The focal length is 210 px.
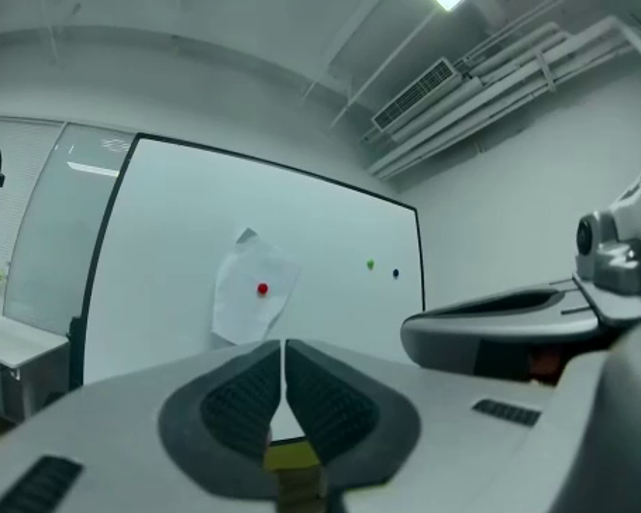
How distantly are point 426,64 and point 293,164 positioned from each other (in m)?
1.555

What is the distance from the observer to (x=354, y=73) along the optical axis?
65.60 inches

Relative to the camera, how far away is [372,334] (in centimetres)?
74.1

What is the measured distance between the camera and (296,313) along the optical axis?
2.004 ft

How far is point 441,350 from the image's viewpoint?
3.83 inches

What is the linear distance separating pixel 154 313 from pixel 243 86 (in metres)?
2.201

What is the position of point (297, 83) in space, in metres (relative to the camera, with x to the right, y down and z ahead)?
(-0.180, -1.917, 1.930)

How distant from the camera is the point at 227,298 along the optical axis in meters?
0.515

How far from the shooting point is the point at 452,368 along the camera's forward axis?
9.3cm

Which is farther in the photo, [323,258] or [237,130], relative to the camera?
[237,130]

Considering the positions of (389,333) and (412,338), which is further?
(389,333)

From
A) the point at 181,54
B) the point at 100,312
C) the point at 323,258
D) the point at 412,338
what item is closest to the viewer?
the point at 412,338

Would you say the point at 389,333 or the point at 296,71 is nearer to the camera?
the point at 389,333

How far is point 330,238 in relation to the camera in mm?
720

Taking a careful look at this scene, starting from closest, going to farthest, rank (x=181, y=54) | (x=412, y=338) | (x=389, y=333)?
(x=412, y=338) → (x=389, y=333) → (x=181, y=54)

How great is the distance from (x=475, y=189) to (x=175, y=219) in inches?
96.41

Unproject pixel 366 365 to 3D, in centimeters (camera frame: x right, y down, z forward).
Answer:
(2.0, 4.5, 8.5)

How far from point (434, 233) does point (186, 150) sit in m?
2.362

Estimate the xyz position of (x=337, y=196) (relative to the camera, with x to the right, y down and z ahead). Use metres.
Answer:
(0.066, -0.221, 0.774)

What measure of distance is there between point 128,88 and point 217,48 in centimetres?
93.5

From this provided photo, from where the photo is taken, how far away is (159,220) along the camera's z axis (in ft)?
1.486

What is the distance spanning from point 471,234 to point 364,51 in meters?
1.941

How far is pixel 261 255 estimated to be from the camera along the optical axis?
586 millimetres
